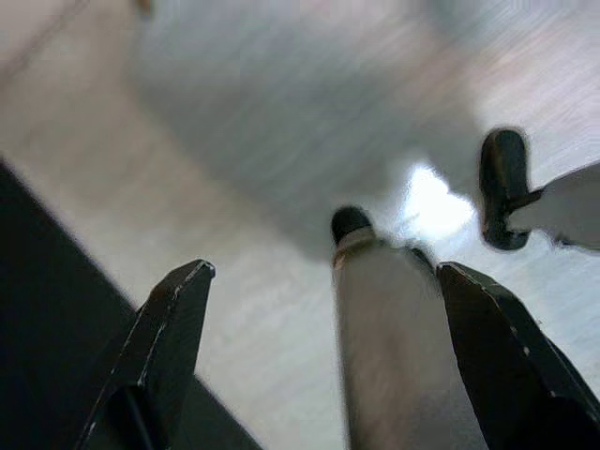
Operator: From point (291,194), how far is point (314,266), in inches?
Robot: I'd say 4.8 in.
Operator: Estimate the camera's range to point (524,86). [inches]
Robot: I'd say 21.5 in.
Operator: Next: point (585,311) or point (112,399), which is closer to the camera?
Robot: Point (112,399) is closer.
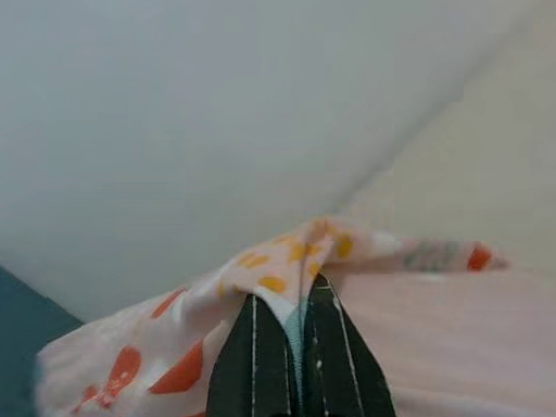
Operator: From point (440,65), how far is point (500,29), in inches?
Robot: I'd say 5.2 in.
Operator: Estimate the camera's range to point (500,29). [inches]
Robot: I'd say 34.2 in.
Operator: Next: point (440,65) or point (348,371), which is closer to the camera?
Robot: Point (348,371) is closer.
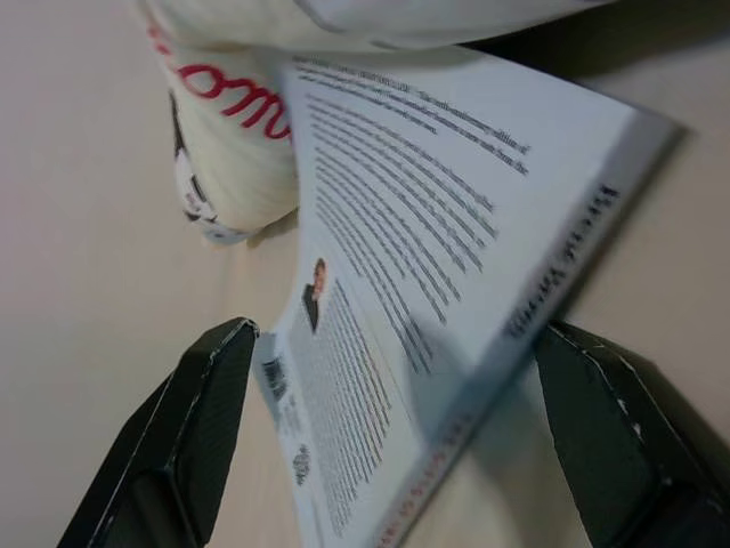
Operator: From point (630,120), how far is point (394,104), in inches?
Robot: I'd say 2.7 in.
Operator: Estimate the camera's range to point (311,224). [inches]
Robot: I'd say 8.5 in.
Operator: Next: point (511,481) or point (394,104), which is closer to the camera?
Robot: Point (511,481) is closer.
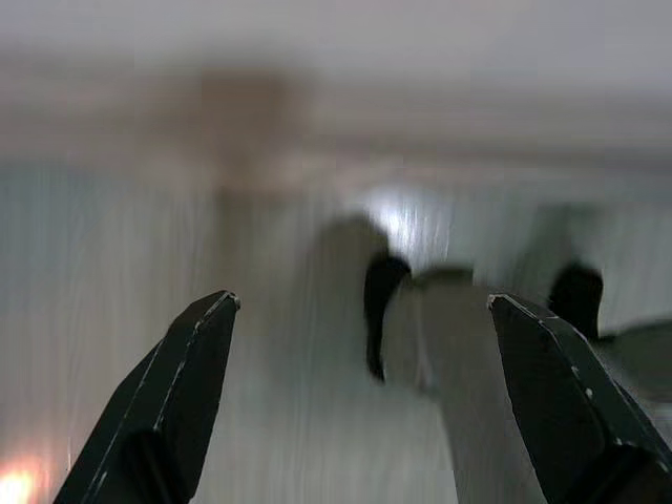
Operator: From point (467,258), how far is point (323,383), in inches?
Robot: I'd say 11.5 in.
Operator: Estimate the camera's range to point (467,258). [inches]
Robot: I'd say 25.2 in.
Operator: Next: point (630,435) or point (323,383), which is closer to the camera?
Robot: Point (630,435) is closer.
